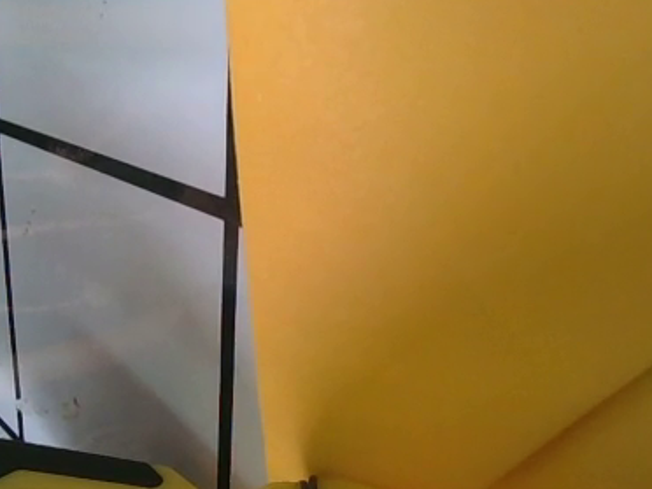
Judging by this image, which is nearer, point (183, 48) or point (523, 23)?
point (523, 23)

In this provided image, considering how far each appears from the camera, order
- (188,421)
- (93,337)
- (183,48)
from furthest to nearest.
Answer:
(93,337)
(188,421)
(183,48)

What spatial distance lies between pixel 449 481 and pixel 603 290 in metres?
0.031

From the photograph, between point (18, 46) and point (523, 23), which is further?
point (18, 46)

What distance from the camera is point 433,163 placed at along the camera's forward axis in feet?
0.253

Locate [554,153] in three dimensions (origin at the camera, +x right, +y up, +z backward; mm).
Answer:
(22, 9, -68)

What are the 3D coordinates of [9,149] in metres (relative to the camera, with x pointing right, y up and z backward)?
(-0.082, 0.024, -0.176)

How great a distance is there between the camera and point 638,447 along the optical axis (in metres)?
0.072

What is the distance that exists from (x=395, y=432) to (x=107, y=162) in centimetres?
8.7

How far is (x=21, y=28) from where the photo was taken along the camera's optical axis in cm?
15.9

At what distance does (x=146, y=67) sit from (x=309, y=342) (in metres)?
0.065

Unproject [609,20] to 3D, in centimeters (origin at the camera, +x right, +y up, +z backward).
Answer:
(2.5, 2.0, -6.4)

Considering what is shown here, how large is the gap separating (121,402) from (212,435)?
0.035m

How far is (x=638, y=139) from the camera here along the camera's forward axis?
0.208 ft

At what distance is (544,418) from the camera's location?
2.98 inches

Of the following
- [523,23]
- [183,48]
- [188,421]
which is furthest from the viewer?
[188,421]

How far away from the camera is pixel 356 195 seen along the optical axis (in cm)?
8.5

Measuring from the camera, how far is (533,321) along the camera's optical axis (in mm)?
73

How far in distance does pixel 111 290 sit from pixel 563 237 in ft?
0.358

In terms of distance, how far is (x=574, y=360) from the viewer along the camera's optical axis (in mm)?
72

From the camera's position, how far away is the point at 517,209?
0.234ft

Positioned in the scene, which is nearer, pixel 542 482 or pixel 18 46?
pixel 542 482
